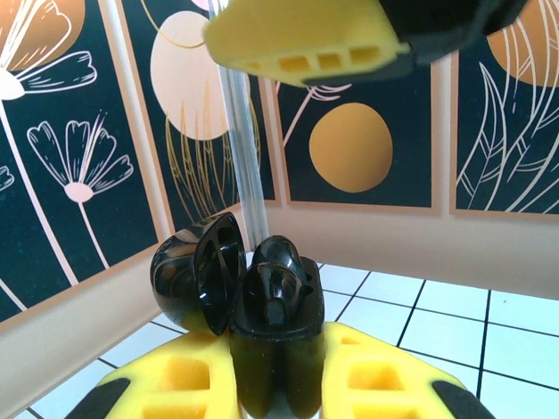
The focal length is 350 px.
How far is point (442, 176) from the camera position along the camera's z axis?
2.081ft

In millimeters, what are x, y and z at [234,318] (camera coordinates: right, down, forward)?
(-9, 22, 72)

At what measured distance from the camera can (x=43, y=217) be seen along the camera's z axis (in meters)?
0.493

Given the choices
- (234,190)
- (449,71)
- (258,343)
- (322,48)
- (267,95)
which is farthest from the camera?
(234,190)

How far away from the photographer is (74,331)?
535 mm

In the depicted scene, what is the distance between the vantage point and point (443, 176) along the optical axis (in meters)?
0.633

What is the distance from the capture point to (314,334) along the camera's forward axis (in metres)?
0.068

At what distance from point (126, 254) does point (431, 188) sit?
56.0 centimetres

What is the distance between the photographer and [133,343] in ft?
1.836

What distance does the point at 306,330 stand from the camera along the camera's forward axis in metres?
0.068

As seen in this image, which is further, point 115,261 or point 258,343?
point 115,261

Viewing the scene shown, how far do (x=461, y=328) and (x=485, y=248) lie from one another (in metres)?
0.201

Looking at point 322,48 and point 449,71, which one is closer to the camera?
point 322,48

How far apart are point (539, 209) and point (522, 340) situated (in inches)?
8.95

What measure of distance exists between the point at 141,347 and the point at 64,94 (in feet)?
1.305

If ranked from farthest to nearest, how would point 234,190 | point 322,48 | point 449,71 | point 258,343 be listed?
point 234,190 → point 449,71 → point 322,48 → point 258,343

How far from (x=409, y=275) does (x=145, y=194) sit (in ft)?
1.772

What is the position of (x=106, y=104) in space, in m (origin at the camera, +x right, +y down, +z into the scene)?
(-0.278, -0.169, 0.563)

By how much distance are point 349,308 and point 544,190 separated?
14.26 inches

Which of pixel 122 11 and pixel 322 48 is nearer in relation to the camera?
pixel 322 48

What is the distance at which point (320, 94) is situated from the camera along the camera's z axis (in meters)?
0.707

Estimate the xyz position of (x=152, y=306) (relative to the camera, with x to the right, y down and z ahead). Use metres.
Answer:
(-0.238, 0.181, 0.653)

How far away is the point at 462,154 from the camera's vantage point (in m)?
0.606
